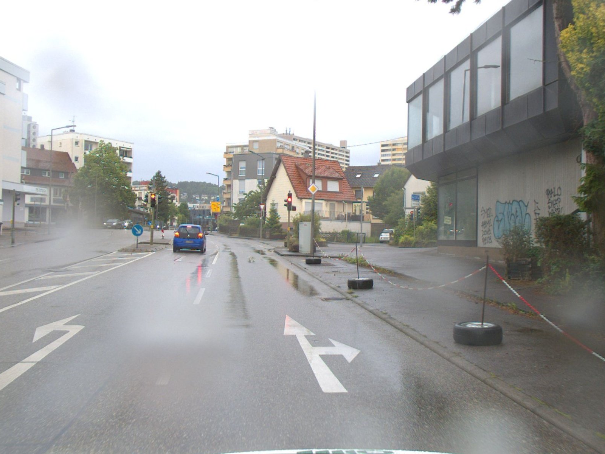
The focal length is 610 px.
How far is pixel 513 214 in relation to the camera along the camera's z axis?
2008 centimetres

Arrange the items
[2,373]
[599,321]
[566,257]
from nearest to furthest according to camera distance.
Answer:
[2,373]
[599,321]
[566,257]

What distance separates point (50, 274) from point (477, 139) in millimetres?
13542

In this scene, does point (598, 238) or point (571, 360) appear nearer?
point (571, 360)

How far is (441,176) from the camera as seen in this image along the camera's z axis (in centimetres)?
2711

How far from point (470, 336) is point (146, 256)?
20812mm

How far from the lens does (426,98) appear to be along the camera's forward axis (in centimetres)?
2529

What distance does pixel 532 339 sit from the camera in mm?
7901

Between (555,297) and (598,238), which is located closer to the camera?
(555,297)

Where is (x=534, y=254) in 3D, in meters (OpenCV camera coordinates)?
(5.83, 0.66, 15.21)

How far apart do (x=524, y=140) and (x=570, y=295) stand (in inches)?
269

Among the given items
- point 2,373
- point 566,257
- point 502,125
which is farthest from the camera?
point 502,125

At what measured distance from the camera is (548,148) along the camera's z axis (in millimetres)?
18086

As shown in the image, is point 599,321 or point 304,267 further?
point 304,267

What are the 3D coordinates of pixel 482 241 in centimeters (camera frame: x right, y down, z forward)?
(669, 50, 2259)

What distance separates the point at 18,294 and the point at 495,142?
1411 centimetres

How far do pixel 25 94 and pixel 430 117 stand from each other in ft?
165

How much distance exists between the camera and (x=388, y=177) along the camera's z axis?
247 feet

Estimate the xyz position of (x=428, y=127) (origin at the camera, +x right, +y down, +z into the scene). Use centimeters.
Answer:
(524, -394, 2530)

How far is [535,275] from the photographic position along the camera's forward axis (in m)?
15.2

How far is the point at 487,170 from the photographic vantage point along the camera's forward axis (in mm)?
22224

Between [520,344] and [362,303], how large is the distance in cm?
454

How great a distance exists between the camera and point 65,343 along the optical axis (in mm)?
7515
